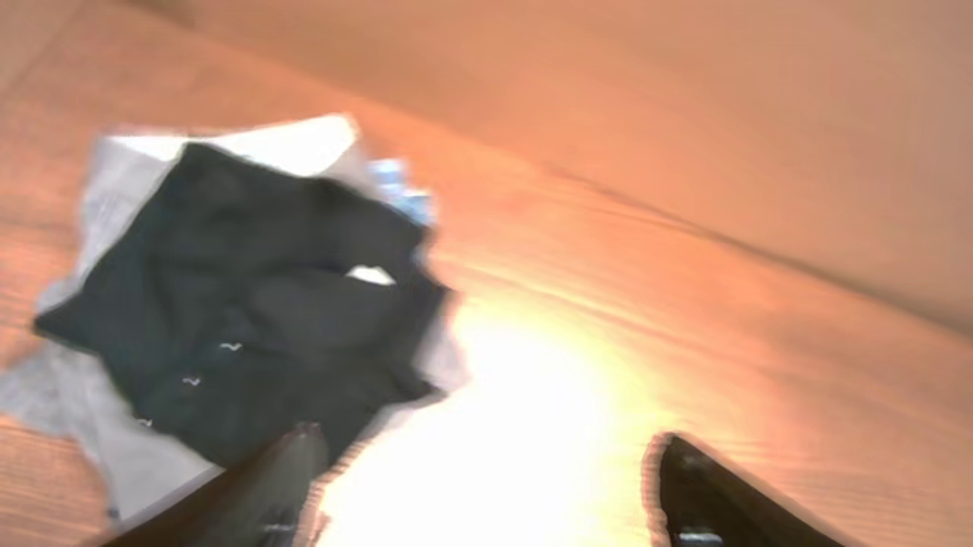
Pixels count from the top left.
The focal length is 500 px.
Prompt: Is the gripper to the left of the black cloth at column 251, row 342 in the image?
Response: Nope.

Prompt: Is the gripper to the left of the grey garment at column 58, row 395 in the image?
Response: Nope.

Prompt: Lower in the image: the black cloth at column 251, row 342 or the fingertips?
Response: The fingertips.

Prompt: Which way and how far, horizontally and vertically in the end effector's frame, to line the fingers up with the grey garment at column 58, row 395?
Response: Left by 29.4 cm and down by 14.9 cm.

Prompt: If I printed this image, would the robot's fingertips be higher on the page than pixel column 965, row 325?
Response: Nope.

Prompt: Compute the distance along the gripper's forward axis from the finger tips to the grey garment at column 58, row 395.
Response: 19.2 cm.

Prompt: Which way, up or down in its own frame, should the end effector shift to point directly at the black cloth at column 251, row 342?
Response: Down.

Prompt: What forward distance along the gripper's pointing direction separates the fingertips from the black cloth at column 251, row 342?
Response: 20.7 cm.

